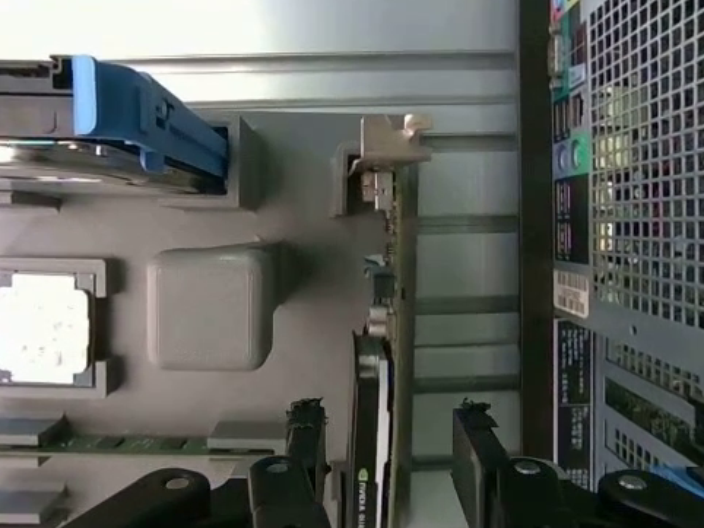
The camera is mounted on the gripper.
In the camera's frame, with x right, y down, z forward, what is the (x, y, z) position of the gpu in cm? [0.8, 4.9, 20.3]
